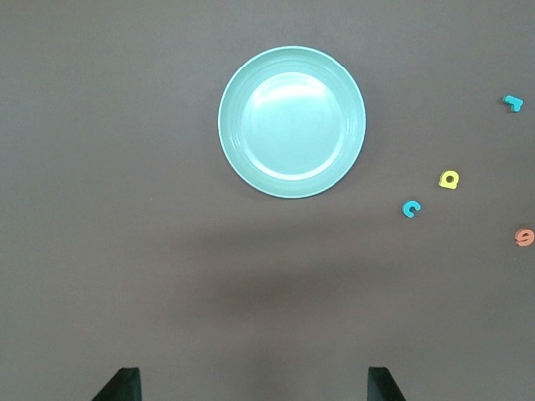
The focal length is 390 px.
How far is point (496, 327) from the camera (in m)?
0.615
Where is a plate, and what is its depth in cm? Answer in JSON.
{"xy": [293, 106], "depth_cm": 52.5}
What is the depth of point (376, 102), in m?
0.529
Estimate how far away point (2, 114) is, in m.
0.534
